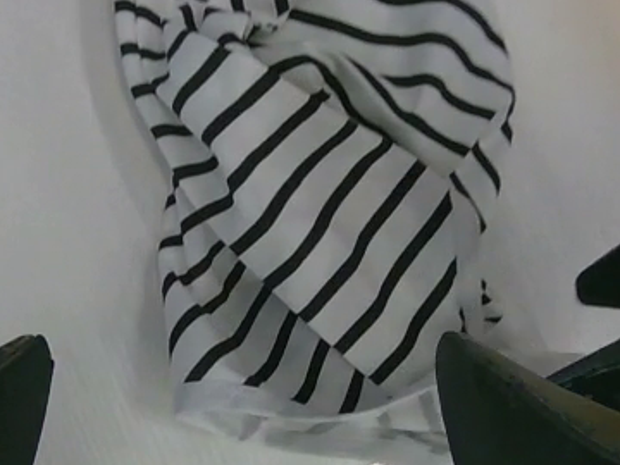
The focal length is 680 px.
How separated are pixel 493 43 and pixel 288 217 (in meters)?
0.133

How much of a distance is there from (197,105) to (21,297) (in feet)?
0.365

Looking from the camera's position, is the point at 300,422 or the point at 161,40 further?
the point at 161,40

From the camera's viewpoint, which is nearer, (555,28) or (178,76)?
(178,76)

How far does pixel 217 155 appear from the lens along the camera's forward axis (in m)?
0.251

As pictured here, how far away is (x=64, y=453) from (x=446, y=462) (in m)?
0.155

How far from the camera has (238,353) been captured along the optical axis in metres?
0.264

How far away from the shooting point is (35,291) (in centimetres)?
27.6

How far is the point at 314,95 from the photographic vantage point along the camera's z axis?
285 mm

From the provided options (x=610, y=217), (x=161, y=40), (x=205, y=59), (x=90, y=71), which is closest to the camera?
(x=205, y=59)

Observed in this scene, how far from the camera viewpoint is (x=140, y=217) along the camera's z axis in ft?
0.970

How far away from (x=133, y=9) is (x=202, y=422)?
0.177 metres

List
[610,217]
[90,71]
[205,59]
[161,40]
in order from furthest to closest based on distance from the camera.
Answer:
[610,217], [90,71], [161,40], [205,59]

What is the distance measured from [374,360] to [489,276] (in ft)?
0.361

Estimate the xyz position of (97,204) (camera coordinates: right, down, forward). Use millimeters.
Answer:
(-94, -13, 291)

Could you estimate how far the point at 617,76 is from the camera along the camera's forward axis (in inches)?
15.56

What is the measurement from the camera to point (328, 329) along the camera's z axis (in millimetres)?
263

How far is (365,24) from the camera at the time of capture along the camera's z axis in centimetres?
29.8

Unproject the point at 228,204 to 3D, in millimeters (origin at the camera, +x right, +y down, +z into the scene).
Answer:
(-32, -11, 256)

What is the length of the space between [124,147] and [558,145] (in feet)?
0.747

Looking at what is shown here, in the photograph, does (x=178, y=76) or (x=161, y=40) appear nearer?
(x=178, y=76)

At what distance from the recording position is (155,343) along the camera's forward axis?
28.8 centimetres

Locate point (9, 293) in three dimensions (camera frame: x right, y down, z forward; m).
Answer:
(-0.128, 0.026, 0.272)
